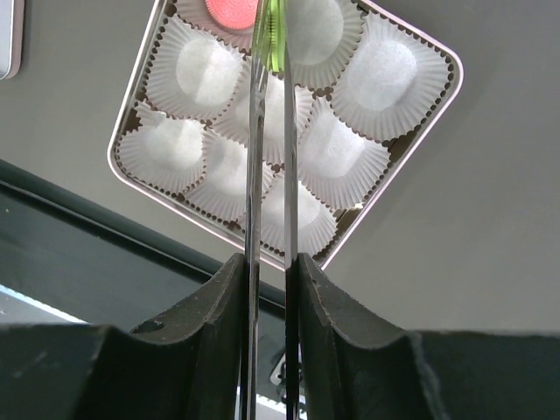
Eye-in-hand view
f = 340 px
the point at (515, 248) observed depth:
293 mm.
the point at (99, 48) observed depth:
269 mm.
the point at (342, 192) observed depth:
256 mm.
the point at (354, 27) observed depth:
211 mm.
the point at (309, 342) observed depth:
94 mm.
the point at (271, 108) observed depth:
260 mm.
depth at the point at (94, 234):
345 mm.
